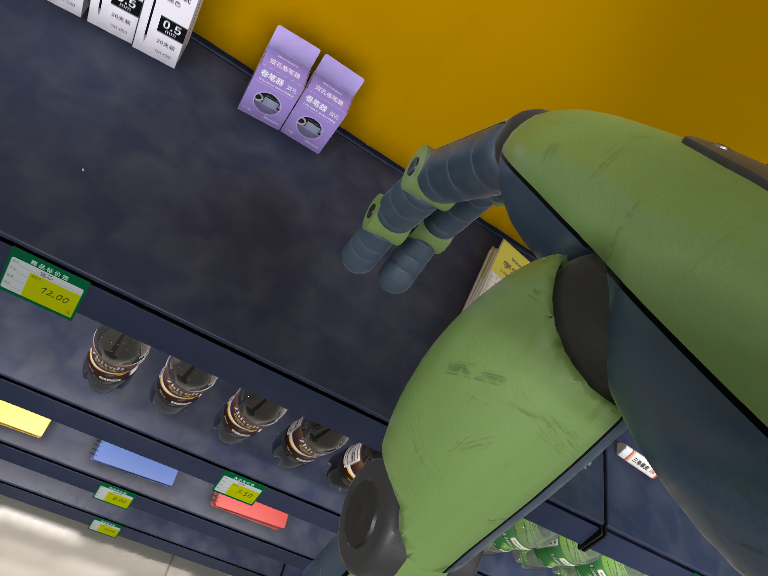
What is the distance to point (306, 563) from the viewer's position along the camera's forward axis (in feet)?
3.93

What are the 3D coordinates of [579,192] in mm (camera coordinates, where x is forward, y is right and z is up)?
(88, 30, 15)

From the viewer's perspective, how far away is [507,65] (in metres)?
0.65

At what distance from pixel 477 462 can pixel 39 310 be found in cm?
87.4

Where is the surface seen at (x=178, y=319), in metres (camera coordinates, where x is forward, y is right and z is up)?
(0.539, -0.191, -0.029)

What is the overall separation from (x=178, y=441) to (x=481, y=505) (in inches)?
32.34

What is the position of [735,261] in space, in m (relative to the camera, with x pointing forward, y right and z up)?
(0.063, 0.038, 0.003)

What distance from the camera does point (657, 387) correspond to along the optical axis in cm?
6.4

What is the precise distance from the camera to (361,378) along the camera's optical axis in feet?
2.02

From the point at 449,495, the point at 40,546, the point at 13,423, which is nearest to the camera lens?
the point at 449,495

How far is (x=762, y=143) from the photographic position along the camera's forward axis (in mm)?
655

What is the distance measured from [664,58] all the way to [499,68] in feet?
0.56

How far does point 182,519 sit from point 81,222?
784 mm

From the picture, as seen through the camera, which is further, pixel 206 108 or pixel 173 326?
pixel 206 108

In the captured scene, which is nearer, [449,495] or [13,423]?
[449,495]

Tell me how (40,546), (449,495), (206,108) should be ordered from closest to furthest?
(449,495) → (206,108) → (40,546)

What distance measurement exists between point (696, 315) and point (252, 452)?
2.894 ft

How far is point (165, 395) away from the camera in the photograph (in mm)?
780

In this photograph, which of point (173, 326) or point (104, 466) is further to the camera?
point (104, 466)

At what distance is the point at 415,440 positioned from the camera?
0.303 ft

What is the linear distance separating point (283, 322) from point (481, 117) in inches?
13.65

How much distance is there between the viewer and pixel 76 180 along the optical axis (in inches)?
21.46

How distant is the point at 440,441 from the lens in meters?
0.09
